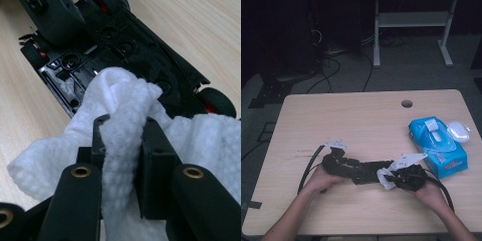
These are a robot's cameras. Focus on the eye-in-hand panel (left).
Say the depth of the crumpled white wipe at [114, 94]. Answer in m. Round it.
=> 0.09 meters
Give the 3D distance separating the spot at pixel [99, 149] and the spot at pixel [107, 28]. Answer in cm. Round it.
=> 9 centimeters
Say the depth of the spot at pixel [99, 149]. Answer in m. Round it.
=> 0.08 meters
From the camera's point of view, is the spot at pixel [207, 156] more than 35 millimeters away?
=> Yes
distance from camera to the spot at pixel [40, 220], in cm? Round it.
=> 6 centimeters
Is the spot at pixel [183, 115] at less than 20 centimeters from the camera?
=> Yes
